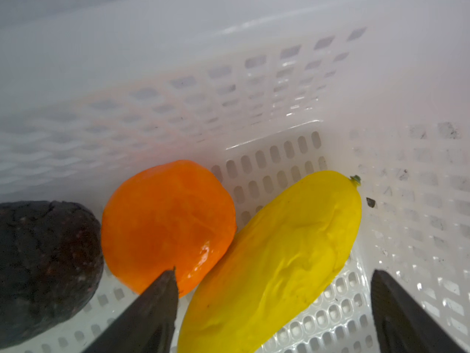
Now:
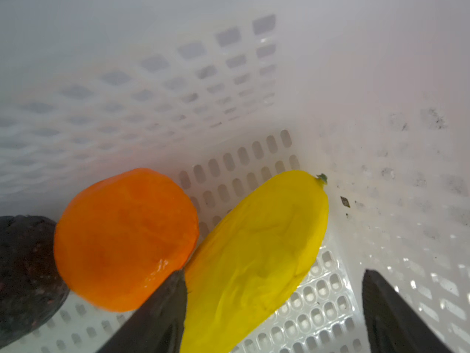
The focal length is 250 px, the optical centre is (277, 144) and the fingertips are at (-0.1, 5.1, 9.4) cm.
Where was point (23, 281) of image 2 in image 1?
[69, 267]
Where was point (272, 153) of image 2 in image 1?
[302, 154]
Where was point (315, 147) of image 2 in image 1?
[344, 150]
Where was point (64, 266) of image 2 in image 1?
[111, 253]
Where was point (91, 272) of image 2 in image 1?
[140, 259]
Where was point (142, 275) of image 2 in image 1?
[191, 264]
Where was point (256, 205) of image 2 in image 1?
[296, 201]
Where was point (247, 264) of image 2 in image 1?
[292, 257]
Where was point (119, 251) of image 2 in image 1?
[171, 240]
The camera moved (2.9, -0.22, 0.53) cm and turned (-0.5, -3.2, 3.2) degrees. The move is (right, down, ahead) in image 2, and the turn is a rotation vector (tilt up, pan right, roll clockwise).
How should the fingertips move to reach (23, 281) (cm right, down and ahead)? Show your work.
Match in image 1: (69, 267)
Lens distortion: small
Corrected for the turn = (69, 267) rotated by (0.5, 3.2, -3.2) degrees = (99, 270)
Shift in x = 99 - 23 = 76 px
Pixels from centre = 99 - 277 = -178 px
Depth = (focal length * move right - pixels from centre * move ahead) / shift = (250 * 2.9 - (-178) * 0.53) / 76 = (725 - (-94.34)) / 76 = 819.34 / 76 = 10.8 cm
Right of the camera: about -11.0 cm
Down from the camera: about 5.6 cm
From the fingertips = (right, down, depth) - fingertips = (-11.0, 5.6, 10.8) - (-0.1, 5.1, 9.4) = (-10.9, 0.5, 1.4) cm
If I closed now, would that point be between the fingertips? no
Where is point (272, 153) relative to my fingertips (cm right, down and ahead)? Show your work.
Match in image 1: (302, 154)
Lens distortion: small
Corrected for the turn = (302, 154) rotated by (0.5, 3.2, -3.2) degrees = (317, 150)
Shift in x = 317 - 272 = 45 px
Pixels from centre = 317 - 277 = 40 px
Depth = (focal length * move right - pixels from centre * move ahead) / shift = (250 * 2.9 - 40 * 0.53) / 45 = (725 - 21.2) / 45 = 703.8 / 45 = 15.6 cm
Right of the camera = (x - centre x) * depth / focal length = (272 - 277) * 15.6 / 250 = -0.3 cm
Down from the camera = (y - centre y) * depth / focal length = (153 - 144) * 15.6 / 250 = 0.6 cm
From the fingertips = (right, down, depth) - fingertips = (-0.3, 0.6, 15.6) - (-0.1, 5.1, 9.4) = (-0.2, -4.5, 6.2) cm
If I closed now, would that point be between the fingertips? no
